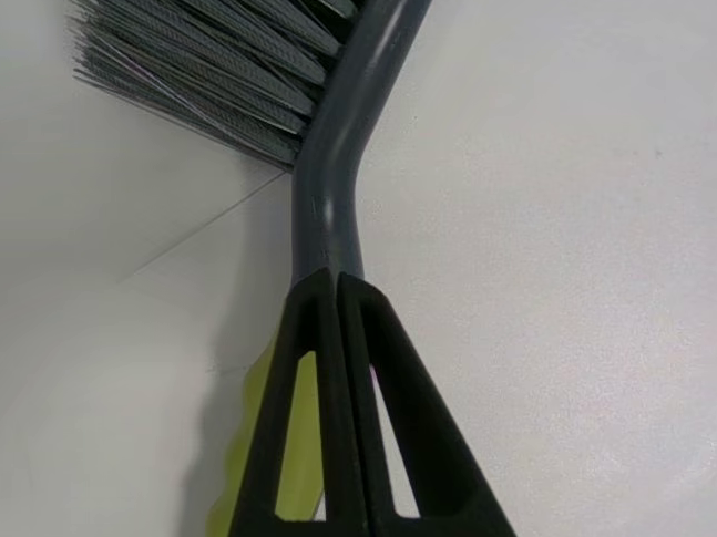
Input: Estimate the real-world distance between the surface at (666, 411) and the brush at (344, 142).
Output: 134 millimetres.
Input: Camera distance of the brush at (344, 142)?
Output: 163 millimetres.
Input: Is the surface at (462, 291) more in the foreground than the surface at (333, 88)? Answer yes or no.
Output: No.
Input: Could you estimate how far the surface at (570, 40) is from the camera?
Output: 211 millimetres.
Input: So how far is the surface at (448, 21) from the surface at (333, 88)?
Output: 62 millimetres.
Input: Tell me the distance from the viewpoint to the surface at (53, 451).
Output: 210 millimetres.
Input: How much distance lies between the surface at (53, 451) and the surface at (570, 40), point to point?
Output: 194 millimetres.
